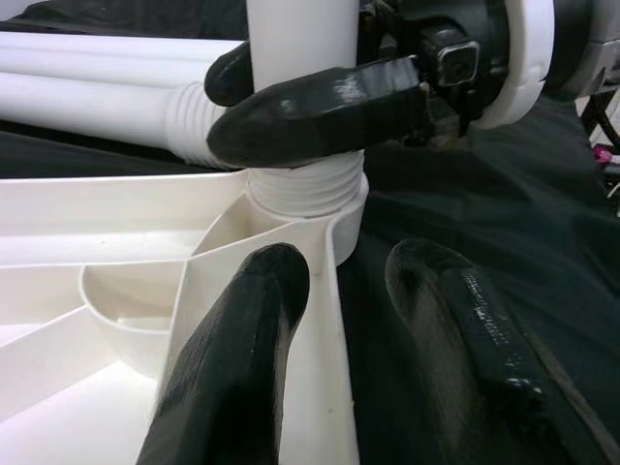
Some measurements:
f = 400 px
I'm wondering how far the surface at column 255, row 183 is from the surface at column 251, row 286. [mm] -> 93 millimeters
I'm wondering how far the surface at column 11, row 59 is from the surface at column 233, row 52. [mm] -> 204 millimeters
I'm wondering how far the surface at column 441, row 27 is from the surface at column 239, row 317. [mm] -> 106 millimeters
